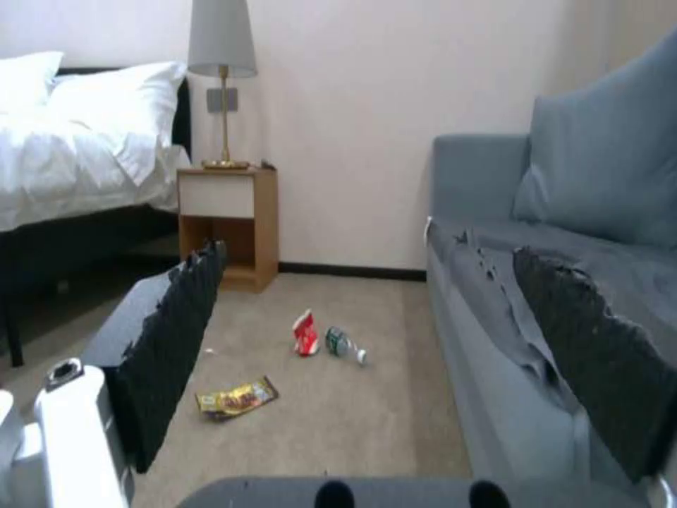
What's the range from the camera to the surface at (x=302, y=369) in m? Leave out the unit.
1.08

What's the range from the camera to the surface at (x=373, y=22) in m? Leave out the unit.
1.72

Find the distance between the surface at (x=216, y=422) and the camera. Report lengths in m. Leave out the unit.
0.86

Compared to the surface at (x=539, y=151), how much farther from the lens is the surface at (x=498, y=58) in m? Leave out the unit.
0.22

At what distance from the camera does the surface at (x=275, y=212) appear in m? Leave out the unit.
1.88

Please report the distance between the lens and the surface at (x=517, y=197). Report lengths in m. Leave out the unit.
1.53

